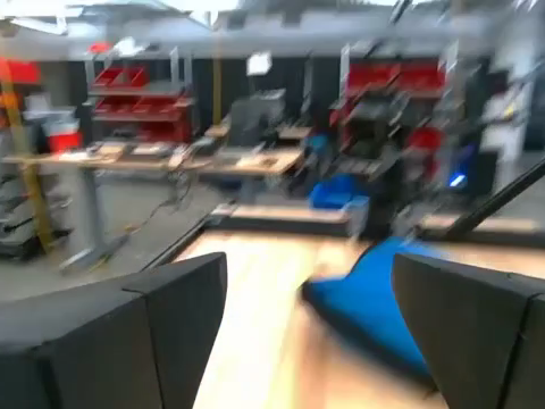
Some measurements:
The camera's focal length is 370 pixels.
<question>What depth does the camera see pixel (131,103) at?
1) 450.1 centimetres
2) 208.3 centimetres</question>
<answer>1) 450.1 centimetres</answer>
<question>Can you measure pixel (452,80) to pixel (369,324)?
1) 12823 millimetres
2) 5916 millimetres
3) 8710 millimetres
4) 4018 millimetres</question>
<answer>4) 4018 millimetres</answer>
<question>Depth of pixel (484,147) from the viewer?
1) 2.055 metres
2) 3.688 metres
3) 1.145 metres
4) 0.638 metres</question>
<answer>2) 3.688 metres</answer>
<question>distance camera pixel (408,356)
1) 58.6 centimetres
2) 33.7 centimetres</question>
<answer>2) 33.7 centimetres</answer>
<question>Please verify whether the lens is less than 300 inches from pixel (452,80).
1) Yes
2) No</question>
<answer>1) Yes</answer>
